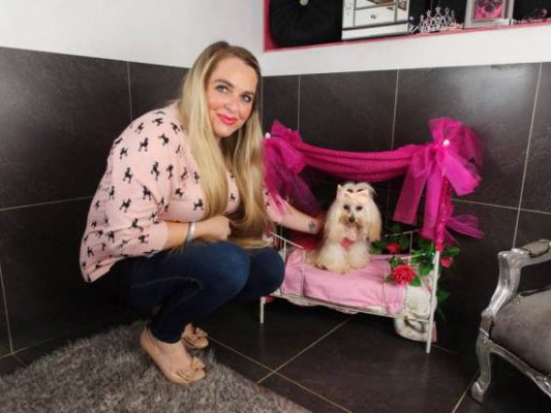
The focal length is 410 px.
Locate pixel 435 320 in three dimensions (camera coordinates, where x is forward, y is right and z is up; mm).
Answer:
(1788, 710, -506)

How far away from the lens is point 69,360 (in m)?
1.52

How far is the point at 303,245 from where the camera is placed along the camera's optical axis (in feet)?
5.83

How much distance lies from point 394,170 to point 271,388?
0.89 m

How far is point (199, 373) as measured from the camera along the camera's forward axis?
1421 mm

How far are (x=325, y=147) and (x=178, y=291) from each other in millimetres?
1059

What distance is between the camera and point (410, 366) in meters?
1.50

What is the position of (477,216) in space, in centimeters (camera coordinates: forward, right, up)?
(163, 81, -4)

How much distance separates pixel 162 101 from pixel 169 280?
0.93 metres

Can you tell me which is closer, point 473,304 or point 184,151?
point 184,151

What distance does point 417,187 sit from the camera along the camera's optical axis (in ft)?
4.72

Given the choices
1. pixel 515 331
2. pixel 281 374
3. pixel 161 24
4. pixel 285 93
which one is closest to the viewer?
pixel 515 331

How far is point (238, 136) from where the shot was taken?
4.75 feet

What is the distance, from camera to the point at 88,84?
1.58 metres

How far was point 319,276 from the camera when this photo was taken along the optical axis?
5.29 feet

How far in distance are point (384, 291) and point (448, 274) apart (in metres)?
0.38

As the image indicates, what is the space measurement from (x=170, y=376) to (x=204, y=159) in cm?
75

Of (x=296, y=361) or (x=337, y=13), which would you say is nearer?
(x=296, y=361)

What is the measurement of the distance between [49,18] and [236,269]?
1112mm

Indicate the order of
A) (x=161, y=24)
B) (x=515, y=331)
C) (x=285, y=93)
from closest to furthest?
(x=515, y=331)
(x=161, y=24)
(x=285, y=93)

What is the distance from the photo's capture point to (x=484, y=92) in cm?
154

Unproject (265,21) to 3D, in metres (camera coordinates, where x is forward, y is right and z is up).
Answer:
(2.19, -0.06, 1.00)

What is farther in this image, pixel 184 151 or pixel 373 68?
pixel 373 68
